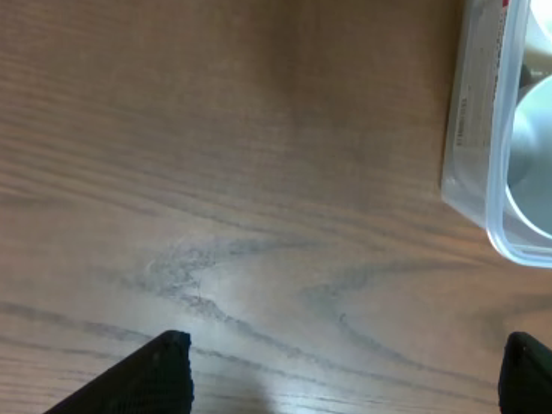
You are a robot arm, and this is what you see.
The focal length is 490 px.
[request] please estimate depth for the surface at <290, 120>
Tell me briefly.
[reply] Maybe 11.1 inches.
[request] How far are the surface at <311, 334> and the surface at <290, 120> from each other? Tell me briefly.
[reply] Approximately 5.1 inches.
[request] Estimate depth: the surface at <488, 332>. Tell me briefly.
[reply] I'd say 11.9 inches.
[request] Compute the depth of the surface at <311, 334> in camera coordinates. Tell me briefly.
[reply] Its depth is about 11.9 inches.
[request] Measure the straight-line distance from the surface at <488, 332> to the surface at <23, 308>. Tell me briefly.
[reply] Roughly 11.0 inches.
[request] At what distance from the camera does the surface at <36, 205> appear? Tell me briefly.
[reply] Its depth is about 11.3 inches.
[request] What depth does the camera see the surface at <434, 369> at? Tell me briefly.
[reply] Somewhere near 12.0 inches.
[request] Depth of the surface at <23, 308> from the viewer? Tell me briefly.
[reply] It's about 11.7 inches away.
